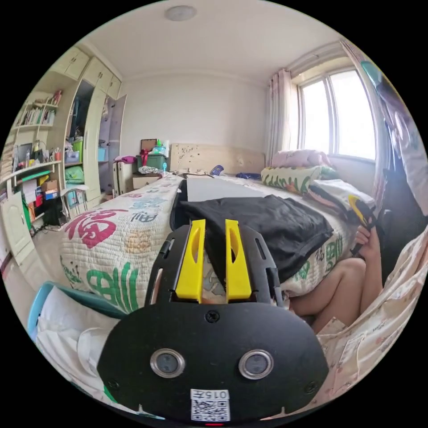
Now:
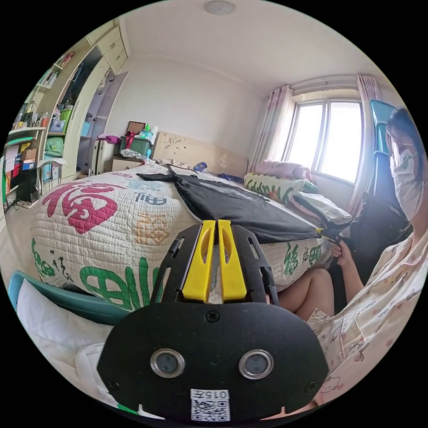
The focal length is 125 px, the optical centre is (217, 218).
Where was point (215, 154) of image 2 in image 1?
[230, 154]
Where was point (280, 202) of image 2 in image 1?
[298, 194]
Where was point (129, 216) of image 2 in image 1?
[123, 233]
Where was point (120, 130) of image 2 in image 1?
[134, 150]
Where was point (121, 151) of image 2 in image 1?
[139, 168]
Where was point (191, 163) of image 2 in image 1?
[207, 168]
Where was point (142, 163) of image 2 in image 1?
[160, 177]
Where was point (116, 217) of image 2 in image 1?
[114, 235]
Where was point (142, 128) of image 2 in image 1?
[154, 144]
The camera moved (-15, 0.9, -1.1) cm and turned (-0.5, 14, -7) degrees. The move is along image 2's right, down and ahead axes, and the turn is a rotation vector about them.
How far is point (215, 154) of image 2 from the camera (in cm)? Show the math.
Match in image 1: (230, 154)
Lens distortion: too large to triangulate
Depth ≈ 280.1 cm
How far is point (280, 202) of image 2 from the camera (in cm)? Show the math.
Match in image 1: (298, 194)
Lens distortion: too large to triangulate
Depth ≈ 143.7 cm
